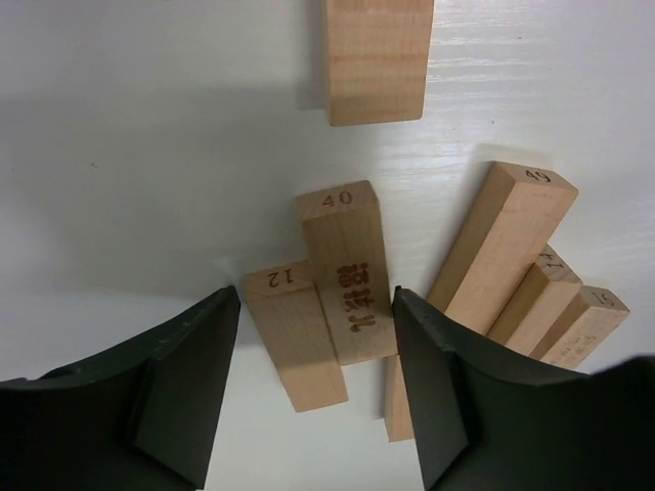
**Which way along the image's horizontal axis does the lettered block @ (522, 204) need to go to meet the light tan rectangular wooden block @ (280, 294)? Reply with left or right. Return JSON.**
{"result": "left"}

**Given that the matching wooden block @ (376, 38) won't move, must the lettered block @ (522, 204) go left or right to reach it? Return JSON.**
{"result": "left"}

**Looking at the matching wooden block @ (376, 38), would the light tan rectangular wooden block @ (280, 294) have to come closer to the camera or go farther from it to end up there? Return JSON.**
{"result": "closer"}

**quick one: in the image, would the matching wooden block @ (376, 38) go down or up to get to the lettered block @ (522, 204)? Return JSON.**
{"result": "down"}

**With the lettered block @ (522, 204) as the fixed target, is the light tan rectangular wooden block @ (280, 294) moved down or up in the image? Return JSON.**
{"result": "up"}

